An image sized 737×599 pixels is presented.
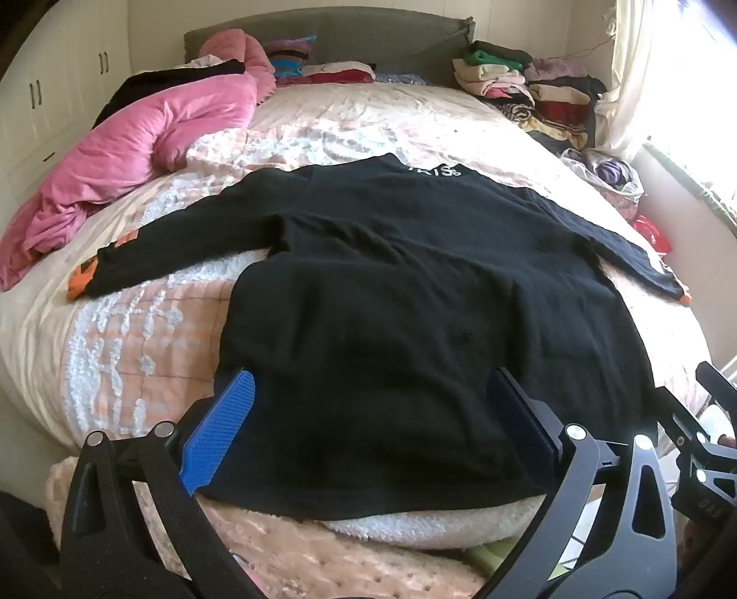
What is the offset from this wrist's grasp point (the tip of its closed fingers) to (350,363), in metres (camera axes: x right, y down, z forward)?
(-0.012, 0.014, 0.063)

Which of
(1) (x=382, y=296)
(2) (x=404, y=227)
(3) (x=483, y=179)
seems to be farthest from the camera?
(3) (x=483, y=179)

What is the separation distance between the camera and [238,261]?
27.1 cm

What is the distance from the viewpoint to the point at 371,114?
2.449ft

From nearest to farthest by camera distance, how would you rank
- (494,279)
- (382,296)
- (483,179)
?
(382,296) < (494,279) < (483,179)

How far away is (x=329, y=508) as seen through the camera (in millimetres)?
139

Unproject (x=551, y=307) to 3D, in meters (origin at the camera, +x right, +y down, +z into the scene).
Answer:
(0.177, 0.013, 0.233)

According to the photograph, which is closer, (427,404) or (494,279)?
(427,404)

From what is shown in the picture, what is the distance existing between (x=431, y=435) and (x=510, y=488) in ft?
0.259

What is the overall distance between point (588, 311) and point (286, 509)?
0.324 metres

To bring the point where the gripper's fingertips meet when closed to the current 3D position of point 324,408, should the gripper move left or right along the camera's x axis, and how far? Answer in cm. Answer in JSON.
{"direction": "left", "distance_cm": 2.8}

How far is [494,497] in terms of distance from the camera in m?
0.148

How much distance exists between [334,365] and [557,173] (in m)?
0.695

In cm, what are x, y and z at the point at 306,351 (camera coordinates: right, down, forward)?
(-4.3, 4.0, 19.3)

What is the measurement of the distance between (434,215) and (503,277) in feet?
0.384

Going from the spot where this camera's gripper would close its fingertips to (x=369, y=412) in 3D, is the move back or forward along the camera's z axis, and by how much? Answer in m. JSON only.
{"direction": "forward", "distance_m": 0.046}

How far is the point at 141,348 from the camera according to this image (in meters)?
0.193

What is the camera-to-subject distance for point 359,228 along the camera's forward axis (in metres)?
0.286

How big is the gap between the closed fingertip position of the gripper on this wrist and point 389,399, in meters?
0.065

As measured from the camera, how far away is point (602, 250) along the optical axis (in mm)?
287

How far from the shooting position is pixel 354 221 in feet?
0.965

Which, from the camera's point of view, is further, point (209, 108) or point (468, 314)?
point (209, 108)

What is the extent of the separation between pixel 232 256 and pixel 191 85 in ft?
2.062

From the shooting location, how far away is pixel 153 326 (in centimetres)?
20.5

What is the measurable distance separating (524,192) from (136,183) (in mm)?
758

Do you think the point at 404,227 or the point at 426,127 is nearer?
the point at 404,227

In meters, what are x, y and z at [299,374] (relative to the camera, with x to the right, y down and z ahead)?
(-0.046, 0.054, 0.184)
